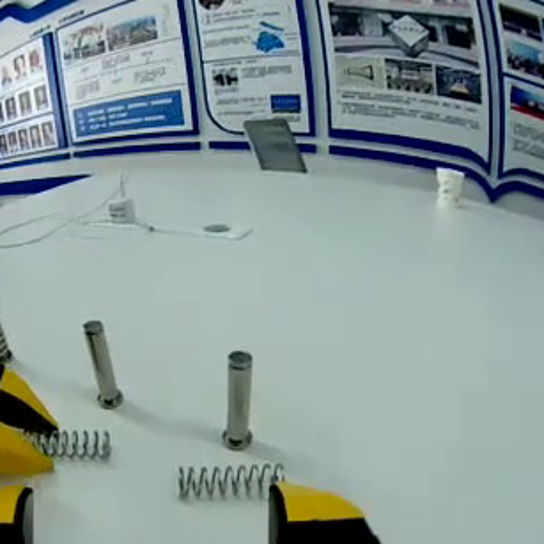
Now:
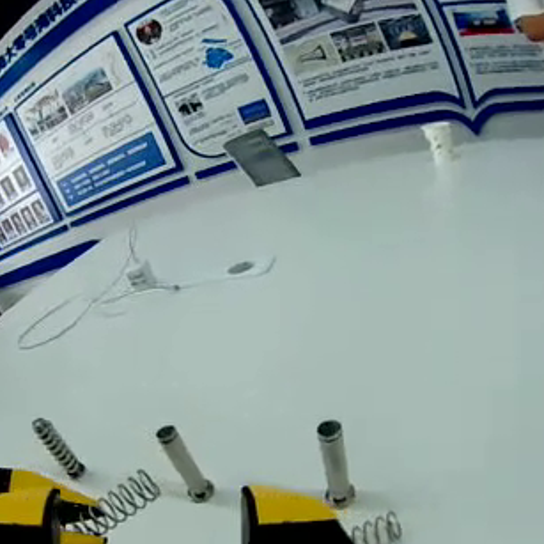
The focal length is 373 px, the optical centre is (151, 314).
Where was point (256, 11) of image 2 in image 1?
[321, 13]
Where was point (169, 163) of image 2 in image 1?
[187, 125]
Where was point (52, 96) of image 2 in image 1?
[96, 28]
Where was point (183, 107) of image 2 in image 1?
[219, 77]
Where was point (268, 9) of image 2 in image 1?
[334, 16]
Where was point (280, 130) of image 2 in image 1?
[304, 129]
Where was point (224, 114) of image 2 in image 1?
[256, 96]
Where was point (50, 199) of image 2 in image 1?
[62, 125]
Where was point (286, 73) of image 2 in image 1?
[329, 79]
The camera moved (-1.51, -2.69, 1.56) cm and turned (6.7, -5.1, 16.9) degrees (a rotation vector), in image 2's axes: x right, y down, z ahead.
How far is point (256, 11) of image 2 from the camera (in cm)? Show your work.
In image 1: (321, 13)
Lens distortion: too large to triangulate
Estimated depth: about 147.4 cm
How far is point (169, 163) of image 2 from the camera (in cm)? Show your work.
In image 1: (187, 125)
Lens distortion: too large to triangulate
Estimated depth: about 232.6 cm
